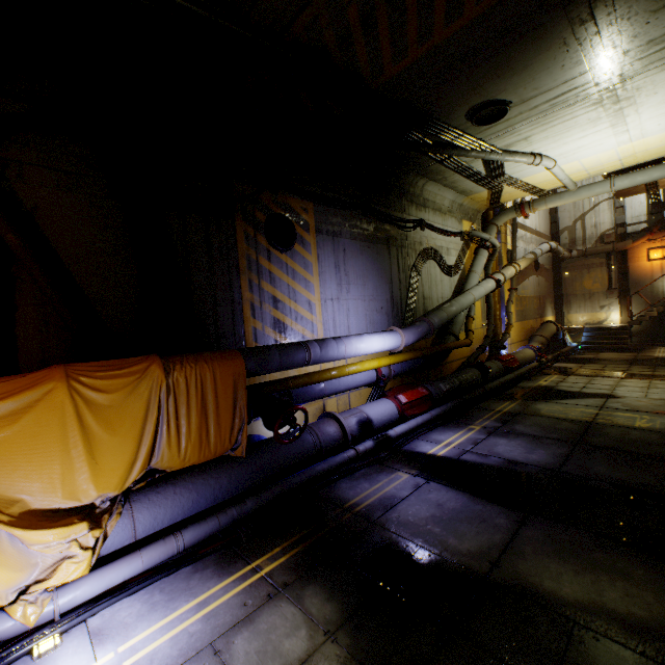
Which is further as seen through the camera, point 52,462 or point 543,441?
point 543,441

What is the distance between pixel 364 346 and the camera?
7.20 meters

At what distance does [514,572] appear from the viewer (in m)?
3.48

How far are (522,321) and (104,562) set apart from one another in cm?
1967

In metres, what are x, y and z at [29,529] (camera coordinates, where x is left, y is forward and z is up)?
(2.88, 3.16, -1.87)

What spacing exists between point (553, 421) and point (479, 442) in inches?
91.4

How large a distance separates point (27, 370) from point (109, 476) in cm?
192

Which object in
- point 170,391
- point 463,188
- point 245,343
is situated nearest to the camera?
point 170,391

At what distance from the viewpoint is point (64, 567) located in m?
3.32

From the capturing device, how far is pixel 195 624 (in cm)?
315

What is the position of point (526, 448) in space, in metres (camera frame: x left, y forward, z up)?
(-3.78, 6.48, -2.26)

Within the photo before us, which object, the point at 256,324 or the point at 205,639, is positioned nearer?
the point at 205,639

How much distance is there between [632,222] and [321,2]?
943 inches

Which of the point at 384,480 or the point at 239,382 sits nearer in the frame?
the point at 239,382

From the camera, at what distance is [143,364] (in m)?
4.26

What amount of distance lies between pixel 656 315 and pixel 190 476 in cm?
2402

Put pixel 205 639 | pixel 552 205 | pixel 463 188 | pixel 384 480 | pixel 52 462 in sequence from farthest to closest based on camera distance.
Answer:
pixel 552 205, pixel 463 188, pixel 384 480, pixel 52 462, pixel 205 639

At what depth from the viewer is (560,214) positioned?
2253 cm

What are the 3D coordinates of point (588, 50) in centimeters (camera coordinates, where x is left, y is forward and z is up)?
(-450, 585, 496)

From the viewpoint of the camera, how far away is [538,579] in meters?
3.36

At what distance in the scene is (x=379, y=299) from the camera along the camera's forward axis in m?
9.59

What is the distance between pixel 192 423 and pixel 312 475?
6.99ft

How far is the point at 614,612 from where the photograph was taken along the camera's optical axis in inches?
116
